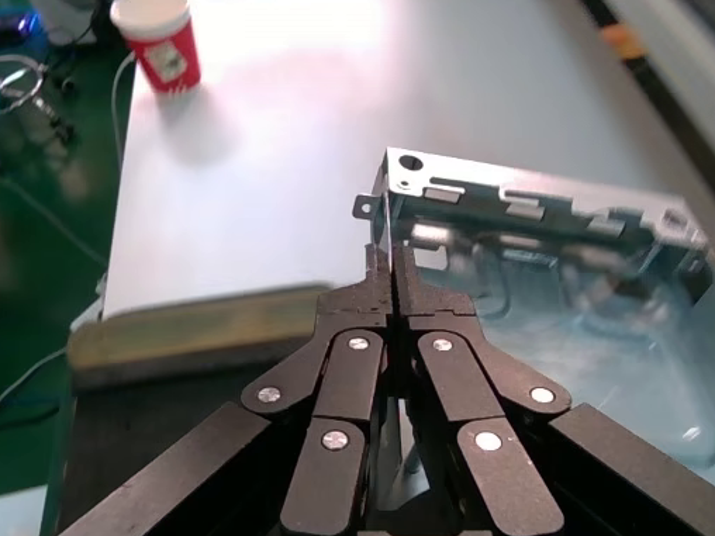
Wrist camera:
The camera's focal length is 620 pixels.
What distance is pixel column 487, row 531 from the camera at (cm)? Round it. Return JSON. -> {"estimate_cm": 8}
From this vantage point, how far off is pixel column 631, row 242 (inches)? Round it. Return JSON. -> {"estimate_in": 8}
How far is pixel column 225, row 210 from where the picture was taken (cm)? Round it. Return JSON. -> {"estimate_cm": 60}
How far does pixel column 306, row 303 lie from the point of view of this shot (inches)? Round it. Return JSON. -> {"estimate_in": 19}
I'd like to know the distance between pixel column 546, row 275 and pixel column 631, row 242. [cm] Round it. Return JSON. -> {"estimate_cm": 3}
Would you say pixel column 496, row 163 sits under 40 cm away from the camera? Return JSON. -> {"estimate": false}
